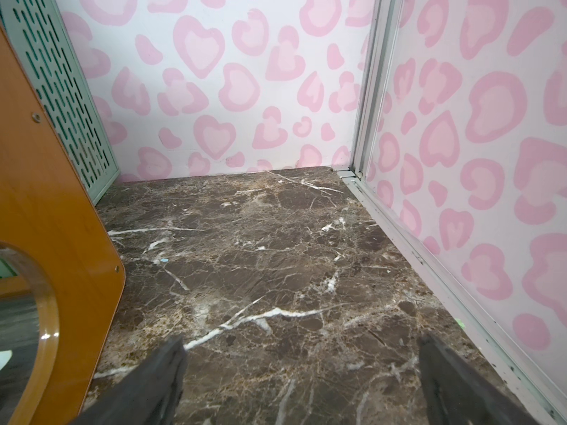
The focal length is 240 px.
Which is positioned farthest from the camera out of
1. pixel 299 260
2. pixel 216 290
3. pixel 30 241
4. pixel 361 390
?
pixel 299 260

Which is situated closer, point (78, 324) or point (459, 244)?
point (78, 324)

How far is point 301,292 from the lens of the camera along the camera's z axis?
9.89 inches

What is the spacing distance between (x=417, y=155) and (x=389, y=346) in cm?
29.1

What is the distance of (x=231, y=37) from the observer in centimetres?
39.6

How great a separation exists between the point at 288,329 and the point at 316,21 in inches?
17.72

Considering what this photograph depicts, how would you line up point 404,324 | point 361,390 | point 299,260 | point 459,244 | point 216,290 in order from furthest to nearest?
point 459,244 → point 299,260 → point 216,290 → point 404,324 → point 361,390

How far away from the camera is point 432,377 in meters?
0.08

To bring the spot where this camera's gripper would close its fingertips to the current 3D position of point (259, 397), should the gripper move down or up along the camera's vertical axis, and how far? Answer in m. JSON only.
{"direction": "down", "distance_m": 0.078}

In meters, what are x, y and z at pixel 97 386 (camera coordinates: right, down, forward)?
(-0.136, 0.121, 0.187)

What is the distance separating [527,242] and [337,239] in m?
0.21

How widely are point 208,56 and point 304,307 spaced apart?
1.278 feet

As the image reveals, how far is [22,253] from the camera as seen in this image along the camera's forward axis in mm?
148

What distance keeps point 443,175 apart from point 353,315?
0.24 meters

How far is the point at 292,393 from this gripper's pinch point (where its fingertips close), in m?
0.12

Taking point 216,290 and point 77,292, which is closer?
point 77,292

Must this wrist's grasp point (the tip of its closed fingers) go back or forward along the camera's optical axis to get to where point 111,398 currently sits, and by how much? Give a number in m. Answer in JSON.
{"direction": "back", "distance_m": 0.027}

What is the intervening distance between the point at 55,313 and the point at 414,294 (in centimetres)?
30.3

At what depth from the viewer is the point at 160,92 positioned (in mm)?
410

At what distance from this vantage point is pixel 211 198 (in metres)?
0.39

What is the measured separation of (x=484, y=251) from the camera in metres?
0.28

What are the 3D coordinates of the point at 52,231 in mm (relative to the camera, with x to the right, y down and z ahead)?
(-151, 11, 170)

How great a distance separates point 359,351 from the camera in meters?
0.20

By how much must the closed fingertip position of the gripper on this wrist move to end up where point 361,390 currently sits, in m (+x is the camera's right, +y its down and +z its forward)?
(0.053, 0.078, 0.085)

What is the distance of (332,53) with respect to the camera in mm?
432

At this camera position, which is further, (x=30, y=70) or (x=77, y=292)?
(x=30, y=70)

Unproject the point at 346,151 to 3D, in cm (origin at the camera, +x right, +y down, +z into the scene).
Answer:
(14.5, -12.9, 52.8)
